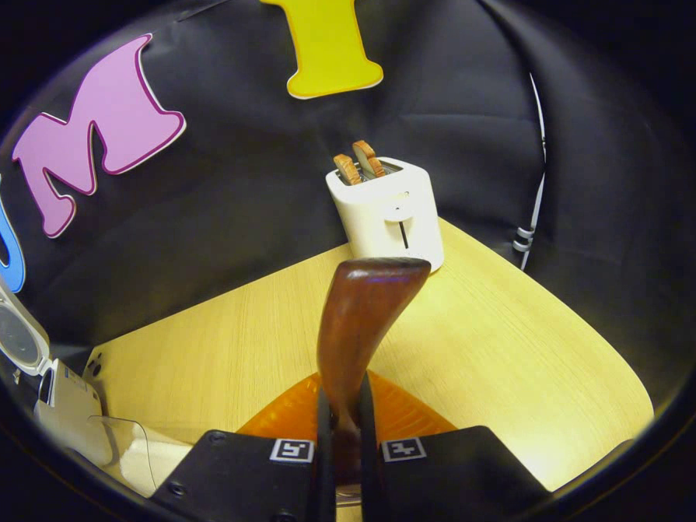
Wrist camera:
Question: does the cream toaster at pixel column 388, row 213 sit further than 500 millimetres away from the lens
Answer: no

Question: Tell me how far into the scene the spot at pixel column 512, row 350 sits, measured from the camera. [millimeters] A rough figure will do. Write numbers in words.
Answer: two hundred twelve millimetres

Question: How far off is the pale yellow wood-grain table at pixel column 498, row 353 from the cream toaster at pixel column 388, row 213, in millimeters? A rough figure will do. Write numbers in words.
Answer: two hundred twenty millimetres

Question: What's the range from the camera to the spot at pixel column 473, row 221, in millimeters? A rough figure will do. Write numbers in words.
Answer: five hundred eleven millimetres

Question: How far is it from the dark reddish-brown wooden spoon at pixel column 356, row 323 over to the spot at pixel column 473, row 221, in millimeters? A rough figure will do. Write numbers in words.
Answer: five hundred thirty-two millimetres

